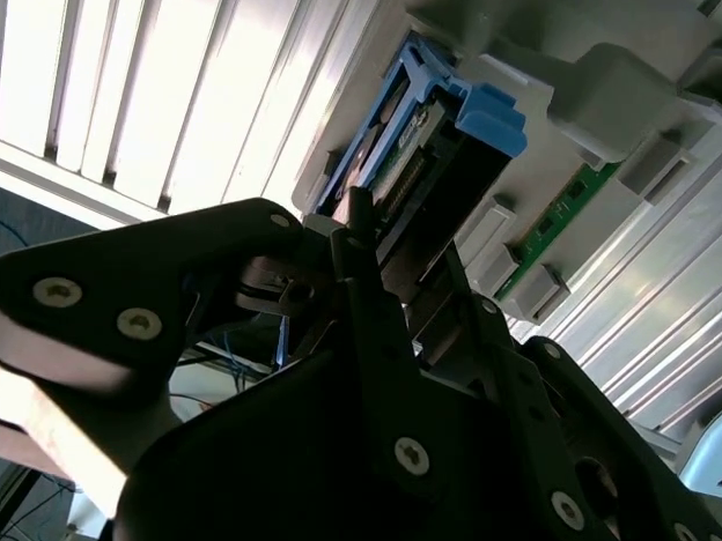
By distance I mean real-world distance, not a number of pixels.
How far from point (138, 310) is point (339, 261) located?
1.84 inches

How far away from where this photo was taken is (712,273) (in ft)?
1.109

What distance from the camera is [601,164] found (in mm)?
267

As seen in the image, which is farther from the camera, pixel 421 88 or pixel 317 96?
pixel 317 96

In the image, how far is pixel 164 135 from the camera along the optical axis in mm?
300

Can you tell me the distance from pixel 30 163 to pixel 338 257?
309 mm

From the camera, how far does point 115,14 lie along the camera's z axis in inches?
10.36

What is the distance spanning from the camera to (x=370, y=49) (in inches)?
10.35

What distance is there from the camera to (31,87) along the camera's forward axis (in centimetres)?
28.6

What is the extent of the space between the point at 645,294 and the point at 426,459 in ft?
1.151

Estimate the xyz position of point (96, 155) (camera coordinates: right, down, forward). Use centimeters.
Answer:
(-18.0, -7.8, 30.8)

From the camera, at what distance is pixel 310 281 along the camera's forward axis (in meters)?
0.110

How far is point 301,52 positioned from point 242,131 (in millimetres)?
63

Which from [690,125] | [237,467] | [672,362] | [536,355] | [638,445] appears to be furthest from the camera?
[672,362]

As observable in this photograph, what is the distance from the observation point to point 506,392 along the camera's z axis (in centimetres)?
8.9

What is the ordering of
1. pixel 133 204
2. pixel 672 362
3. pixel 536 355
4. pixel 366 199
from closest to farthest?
pixel 536 355, pixel 366 199, pixel 133 204, pixel 672 362

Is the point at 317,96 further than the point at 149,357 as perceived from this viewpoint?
Yes

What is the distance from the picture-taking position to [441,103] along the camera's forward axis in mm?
136

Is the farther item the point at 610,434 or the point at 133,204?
the point at 133,204

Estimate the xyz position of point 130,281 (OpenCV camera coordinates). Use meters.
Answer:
(-0.039, 0.002, 0.077)

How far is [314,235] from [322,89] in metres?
0.191

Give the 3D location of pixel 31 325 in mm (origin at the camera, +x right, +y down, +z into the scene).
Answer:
(-46, 8, 63)

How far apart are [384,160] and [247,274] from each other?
0.273 feet
